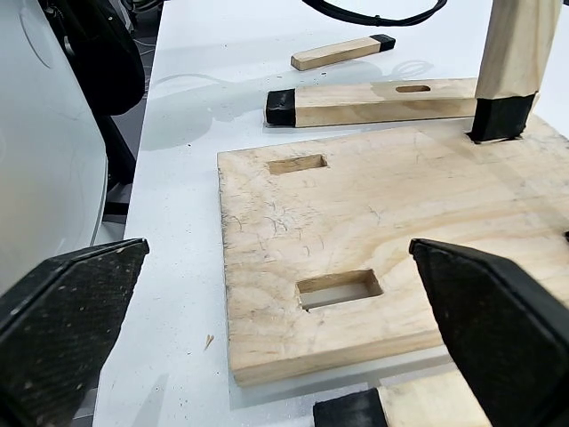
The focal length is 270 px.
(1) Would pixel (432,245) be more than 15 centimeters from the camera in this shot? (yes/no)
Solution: no
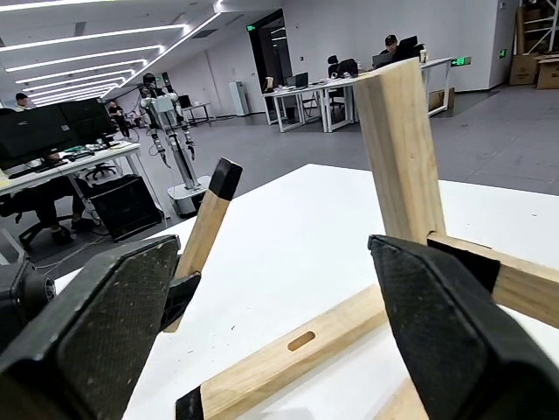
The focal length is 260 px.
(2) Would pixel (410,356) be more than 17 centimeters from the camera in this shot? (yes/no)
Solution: no
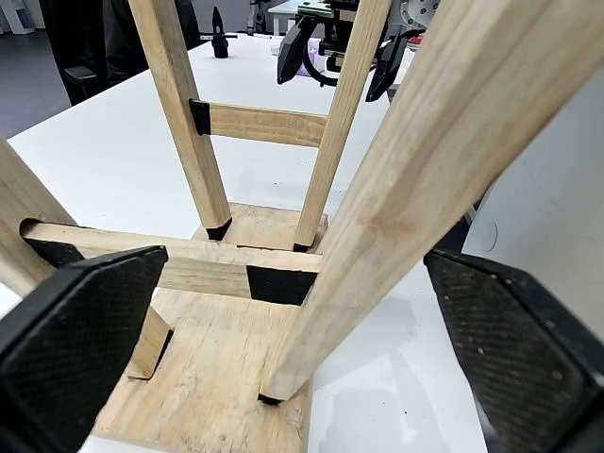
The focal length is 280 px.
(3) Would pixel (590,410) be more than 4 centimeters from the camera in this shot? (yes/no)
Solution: yes
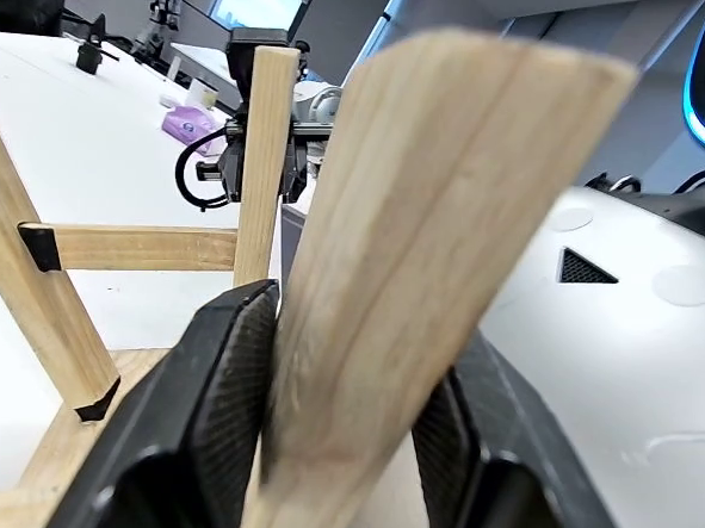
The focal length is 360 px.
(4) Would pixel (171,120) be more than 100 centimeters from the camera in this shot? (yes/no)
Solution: no
